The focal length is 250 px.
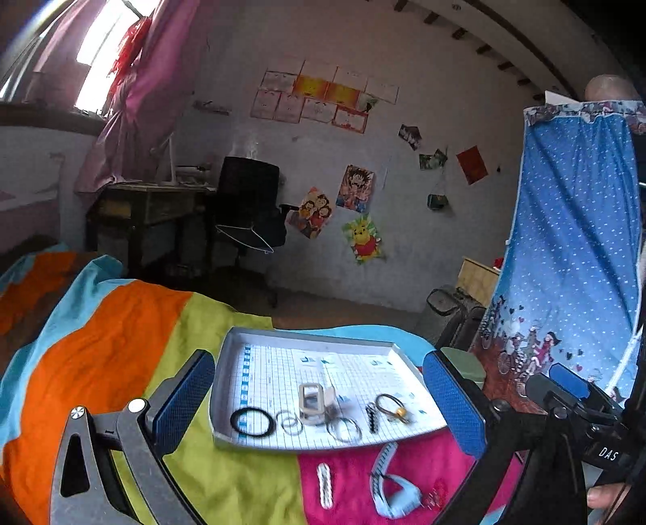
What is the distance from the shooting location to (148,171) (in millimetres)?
1120

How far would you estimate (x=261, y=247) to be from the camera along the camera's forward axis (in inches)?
57.37

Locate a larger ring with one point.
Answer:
(344, 429)

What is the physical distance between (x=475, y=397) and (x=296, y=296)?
2.025 m

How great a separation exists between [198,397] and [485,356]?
4.117 feet

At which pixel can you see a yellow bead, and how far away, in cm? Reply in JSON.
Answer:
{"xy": [401, 411], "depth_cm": 33.3}

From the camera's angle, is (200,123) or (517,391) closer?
(517,391)

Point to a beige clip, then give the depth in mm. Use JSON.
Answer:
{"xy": [312, 403], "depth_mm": 333}

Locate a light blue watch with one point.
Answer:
(394, 491)

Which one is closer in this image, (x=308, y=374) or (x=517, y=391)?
(x=308, y=374)

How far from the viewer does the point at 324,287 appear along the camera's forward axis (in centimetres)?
221.2

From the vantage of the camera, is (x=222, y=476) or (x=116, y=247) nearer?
(x=222, y=476)

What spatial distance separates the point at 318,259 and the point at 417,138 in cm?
144.9

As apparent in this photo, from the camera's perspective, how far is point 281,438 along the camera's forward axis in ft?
0.902

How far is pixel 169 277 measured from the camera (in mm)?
1660

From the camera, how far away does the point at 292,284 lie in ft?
7.139

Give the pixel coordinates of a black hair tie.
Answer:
(252, 422)

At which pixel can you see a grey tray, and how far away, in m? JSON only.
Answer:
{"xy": [226, 372], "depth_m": 0.361}

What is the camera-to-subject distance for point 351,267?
2.180m

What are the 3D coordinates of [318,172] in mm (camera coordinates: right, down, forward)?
(-5, -887, 1898)

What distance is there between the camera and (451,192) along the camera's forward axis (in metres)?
2.031

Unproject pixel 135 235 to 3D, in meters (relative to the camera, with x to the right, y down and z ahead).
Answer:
(-0.743, -0.186, 0.788)

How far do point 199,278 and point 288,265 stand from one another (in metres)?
0.760
